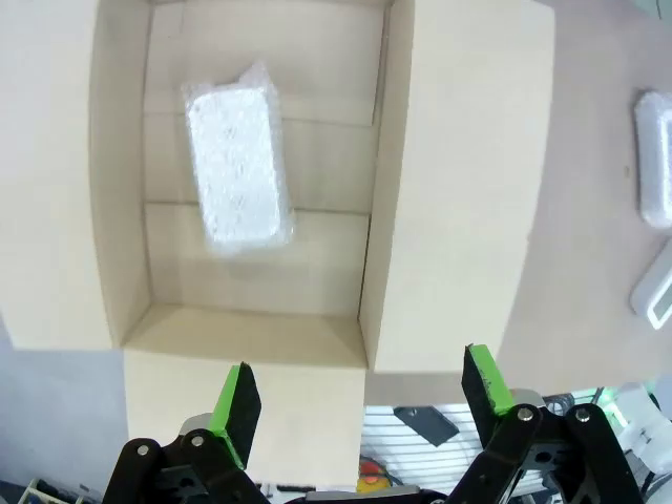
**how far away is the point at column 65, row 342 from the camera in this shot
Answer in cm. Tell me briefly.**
Estimated at 30.7 cm.

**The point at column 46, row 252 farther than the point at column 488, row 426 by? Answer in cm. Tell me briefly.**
Estimated 17.5 cm.

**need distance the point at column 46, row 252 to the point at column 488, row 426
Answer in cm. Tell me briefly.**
They're about 36.2 cm apart.

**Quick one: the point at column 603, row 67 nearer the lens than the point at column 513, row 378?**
Yes

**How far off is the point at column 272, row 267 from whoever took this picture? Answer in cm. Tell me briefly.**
It's 40.9 cm away.

